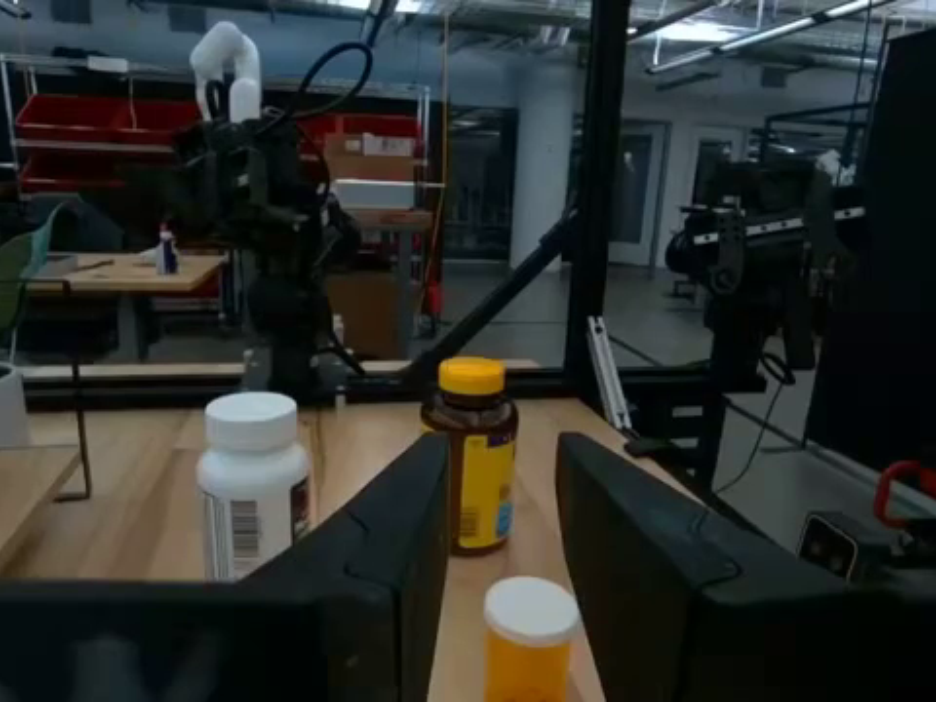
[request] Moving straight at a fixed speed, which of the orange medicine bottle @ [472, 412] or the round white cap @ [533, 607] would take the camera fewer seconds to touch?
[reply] The round white cap
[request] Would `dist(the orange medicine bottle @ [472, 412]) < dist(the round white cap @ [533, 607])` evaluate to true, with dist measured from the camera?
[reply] No
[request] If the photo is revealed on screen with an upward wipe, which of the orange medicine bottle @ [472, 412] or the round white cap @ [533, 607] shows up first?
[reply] The round white cap
